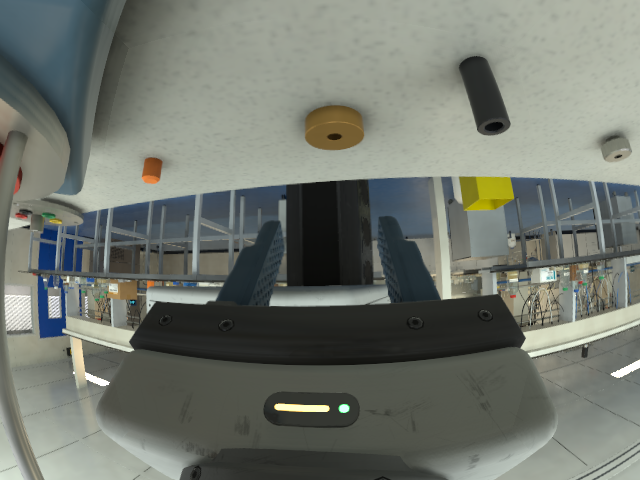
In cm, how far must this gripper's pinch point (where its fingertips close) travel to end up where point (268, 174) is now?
11.6

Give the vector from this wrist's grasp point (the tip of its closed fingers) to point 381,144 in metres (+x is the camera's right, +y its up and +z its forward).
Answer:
(0.039, 0.066, 0.033)

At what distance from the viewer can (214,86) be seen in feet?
0.405

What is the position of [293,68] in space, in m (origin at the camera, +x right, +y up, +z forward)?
(-0.012, 0.081, 0.116)

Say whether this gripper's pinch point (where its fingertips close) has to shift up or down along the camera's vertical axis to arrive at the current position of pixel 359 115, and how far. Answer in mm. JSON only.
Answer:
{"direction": "up", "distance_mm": 69}

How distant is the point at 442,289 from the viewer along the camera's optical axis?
7.197ft

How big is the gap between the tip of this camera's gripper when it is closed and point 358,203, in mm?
387

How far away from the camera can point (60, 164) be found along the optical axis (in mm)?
74

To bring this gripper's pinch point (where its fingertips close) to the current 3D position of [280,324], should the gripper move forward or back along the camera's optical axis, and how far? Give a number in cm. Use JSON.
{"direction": "back", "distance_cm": 9.2}

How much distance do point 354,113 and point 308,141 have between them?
34 millimetres

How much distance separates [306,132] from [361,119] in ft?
0.110

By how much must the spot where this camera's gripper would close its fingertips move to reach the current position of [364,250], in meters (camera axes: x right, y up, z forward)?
(0.081, -0.024, 0.387)

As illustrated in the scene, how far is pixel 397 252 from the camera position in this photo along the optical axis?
12.2 centimetres

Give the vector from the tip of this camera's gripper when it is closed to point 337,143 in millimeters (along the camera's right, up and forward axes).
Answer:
(5, 57, 8)

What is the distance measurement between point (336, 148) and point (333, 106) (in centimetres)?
3.5

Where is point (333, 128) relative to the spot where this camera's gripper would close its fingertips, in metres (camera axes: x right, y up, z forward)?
(0.002, 0.060, -0.011)

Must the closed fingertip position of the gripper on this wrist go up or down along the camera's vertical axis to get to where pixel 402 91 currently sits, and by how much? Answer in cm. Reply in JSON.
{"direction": "up", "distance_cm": 7.6}

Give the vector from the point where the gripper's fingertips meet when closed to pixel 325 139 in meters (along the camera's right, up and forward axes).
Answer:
(-0.003, 0.058, 0.002)

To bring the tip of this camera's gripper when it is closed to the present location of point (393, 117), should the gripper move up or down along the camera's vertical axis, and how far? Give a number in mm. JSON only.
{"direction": "up", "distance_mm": 72}

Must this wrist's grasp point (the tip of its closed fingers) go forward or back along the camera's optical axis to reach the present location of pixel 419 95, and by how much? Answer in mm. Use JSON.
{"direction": "back", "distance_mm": 29}
